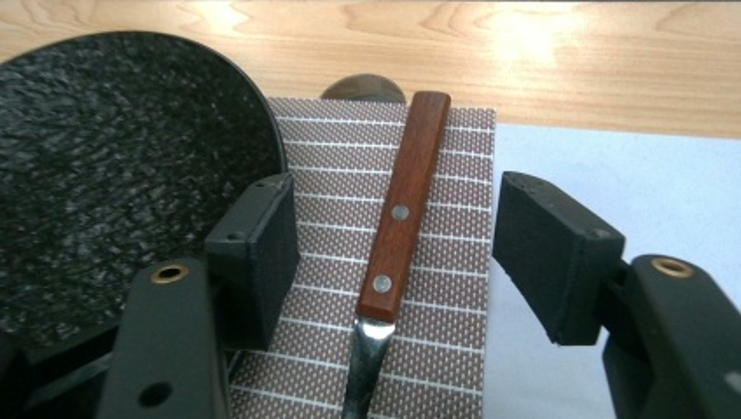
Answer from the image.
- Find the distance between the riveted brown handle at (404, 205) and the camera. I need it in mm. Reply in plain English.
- In this image, the depth of the riveted brown handle at (404, 205) is roughly 136mm.
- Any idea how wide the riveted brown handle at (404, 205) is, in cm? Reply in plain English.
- The riveted brown handle at (404, 205) has a width of 1.4cm.
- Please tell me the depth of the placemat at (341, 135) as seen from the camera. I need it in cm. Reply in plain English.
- Along the camera's viewing axis, the placemat at (341, 135) is 16.9cm out.
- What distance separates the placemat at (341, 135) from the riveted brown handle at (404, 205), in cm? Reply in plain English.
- The straight-line distance between the placemat at (341, 135) and the riveted brown handle at (404, 205) is 5.2cm.
